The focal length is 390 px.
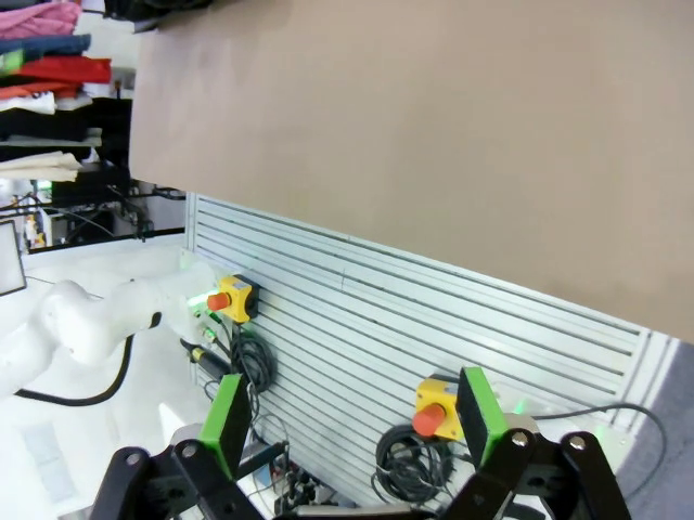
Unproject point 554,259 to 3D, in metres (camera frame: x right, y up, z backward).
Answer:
(0.200, 0.006, -0.344)

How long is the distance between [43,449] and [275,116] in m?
1.200

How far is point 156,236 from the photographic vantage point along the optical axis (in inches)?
45.11

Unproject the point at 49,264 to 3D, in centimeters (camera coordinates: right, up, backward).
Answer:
(-80.9, 0.4, -85.9)

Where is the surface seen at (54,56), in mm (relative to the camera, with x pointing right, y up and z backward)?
(-1337, 959, -1258)

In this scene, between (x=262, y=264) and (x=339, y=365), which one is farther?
(x=262, y=264)

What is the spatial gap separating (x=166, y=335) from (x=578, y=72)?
134.2 cm

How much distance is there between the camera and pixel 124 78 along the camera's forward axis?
2207 mm

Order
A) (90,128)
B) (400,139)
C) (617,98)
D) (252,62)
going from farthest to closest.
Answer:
(90,128), (252,62), (400,139), (617,98)

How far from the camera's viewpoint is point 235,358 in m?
0.880

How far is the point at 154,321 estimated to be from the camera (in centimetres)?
79.5

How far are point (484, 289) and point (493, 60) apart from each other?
0.311 meters

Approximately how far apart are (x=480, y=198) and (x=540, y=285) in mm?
106

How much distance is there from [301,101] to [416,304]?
1.134ft

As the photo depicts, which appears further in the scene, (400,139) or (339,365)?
(339,365)

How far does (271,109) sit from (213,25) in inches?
9.94

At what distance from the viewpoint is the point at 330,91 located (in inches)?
18.40

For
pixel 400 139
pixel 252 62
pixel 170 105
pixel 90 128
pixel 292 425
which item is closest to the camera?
pixel 400 139

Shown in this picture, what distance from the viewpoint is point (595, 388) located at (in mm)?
445

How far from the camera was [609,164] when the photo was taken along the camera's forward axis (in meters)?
0.294

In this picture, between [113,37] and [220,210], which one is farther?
[113,37]

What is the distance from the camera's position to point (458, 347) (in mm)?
570

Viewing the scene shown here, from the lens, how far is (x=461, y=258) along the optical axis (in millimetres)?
404
